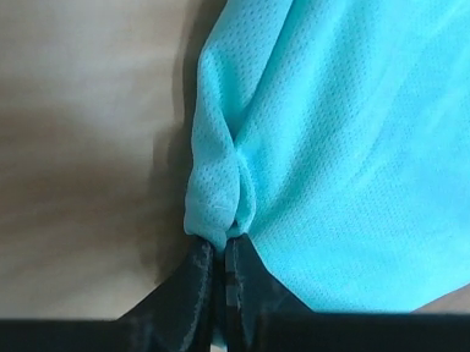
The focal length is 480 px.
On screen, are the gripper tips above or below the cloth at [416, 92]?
below
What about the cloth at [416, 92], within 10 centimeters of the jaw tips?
yep
